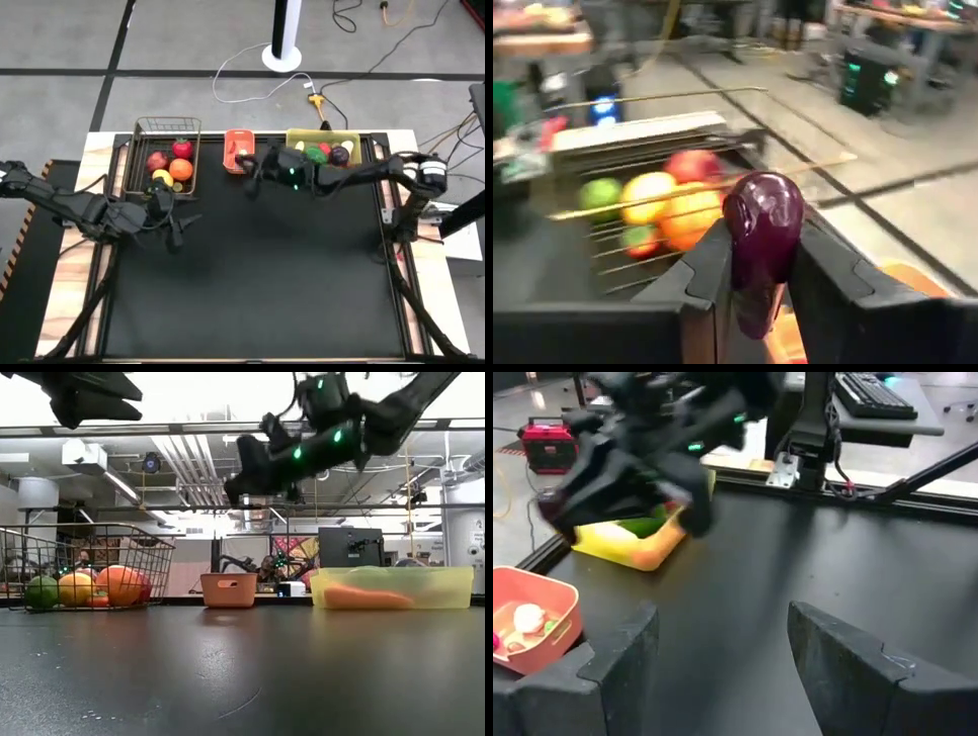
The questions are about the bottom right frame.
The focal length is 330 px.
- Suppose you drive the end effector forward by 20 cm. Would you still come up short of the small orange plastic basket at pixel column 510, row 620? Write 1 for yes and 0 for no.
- 1
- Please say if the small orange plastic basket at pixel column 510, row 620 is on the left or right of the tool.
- left
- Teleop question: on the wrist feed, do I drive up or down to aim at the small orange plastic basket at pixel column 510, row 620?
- down
